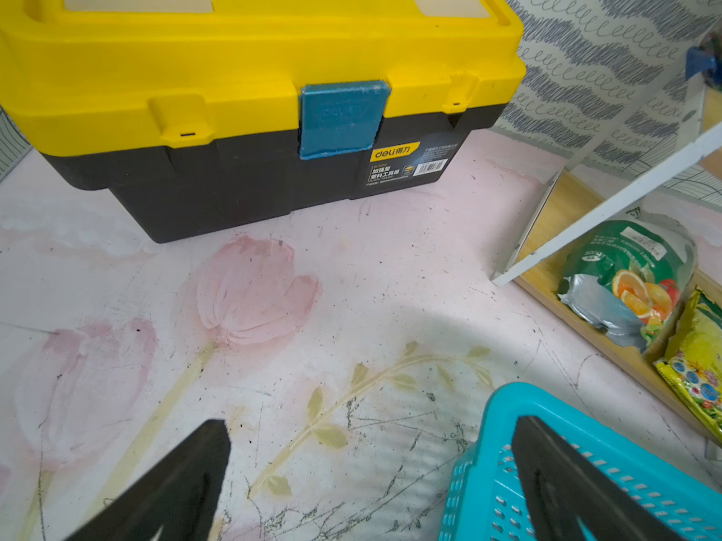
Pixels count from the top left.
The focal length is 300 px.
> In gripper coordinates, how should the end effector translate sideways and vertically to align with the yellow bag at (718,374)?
right: 0.344 m and down: 0.140 m
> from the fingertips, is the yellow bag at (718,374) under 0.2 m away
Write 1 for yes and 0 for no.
0
